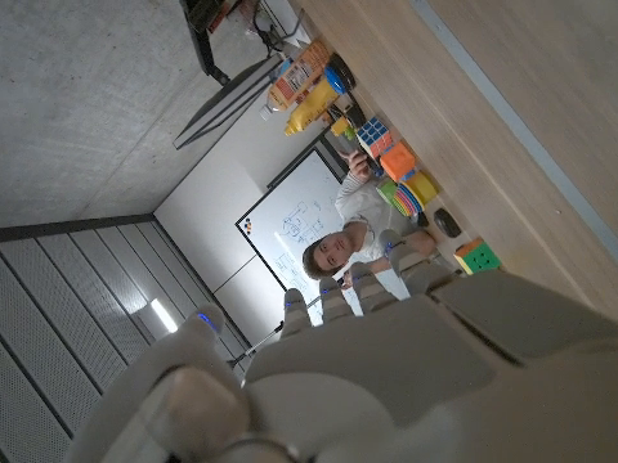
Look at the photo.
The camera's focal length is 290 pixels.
Which of pixel (85,112) or pixel (558,67) is the shorter distance from the camera? Tell me briefly. -> Pixel (558,67), it seems.
Which of pixel (1,144) or pixel (207,297) is the shorter distance from the camera? Tell me briefly. -> Pixel (1,144), it seems.
Which of pixel (317,205) or pixel (543,236) is the shorter distance from the camera? Tell me briefly. -> Pixel (543,236), it seems.
